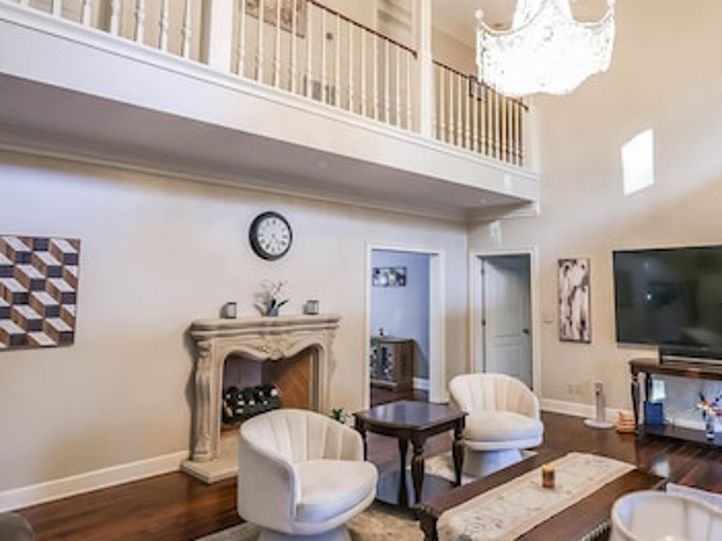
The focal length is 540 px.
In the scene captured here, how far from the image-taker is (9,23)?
3039mm

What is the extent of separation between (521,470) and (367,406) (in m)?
3.24

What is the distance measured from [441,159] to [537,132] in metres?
2.02

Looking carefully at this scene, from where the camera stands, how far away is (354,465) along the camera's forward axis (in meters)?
3.42

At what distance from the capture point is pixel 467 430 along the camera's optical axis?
4.31m

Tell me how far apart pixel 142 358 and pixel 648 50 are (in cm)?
592

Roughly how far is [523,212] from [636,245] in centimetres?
155

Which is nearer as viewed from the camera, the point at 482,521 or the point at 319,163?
the point at 482,521

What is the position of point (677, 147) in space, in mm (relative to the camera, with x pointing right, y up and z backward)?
(3396, 1319, -5271)

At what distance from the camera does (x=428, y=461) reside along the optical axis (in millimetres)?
4807

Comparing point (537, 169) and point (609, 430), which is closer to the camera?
point (609, 430)

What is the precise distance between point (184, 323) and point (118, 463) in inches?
45.3

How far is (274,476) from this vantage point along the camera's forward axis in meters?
3.04

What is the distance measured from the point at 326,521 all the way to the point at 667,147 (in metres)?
4.95

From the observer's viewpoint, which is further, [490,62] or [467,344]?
[467,344]

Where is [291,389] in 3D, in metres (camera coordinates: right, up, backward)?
(-0.67, -1.22, -5.95)

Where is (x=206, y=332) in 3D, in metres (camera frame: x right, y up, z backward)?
(-1.27, -0.50, -4.93)

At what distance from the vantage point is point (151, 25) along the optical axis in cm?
479

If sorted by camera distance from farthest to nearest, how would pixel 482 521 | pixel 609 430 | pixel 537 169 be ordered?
pixel 537 169 > pixel 609 430 > pixel 482 521

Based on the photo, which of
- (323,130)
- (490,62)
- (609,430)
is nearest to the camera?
(490,62)

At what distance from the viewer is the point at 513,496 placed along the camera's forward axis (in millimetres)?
2765

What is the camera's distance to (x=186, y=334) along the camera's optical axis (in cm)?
499

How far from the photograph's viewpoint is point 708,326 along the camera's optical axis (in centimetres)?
493
